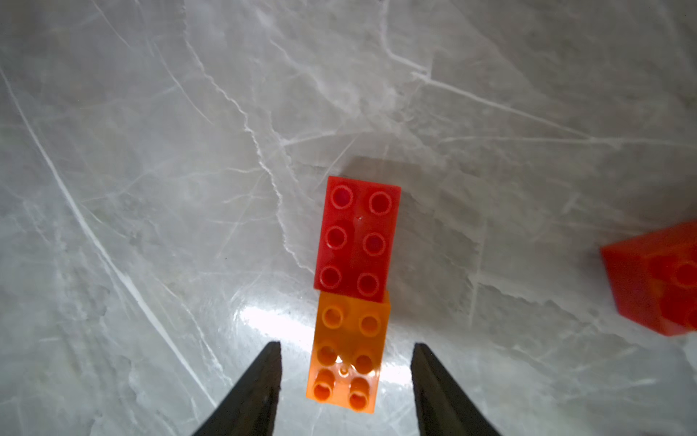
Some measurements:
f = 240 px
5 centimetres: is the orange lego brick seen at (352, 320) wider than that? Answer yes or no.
No
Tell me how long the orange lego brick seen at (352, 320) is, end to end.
5 centimetres
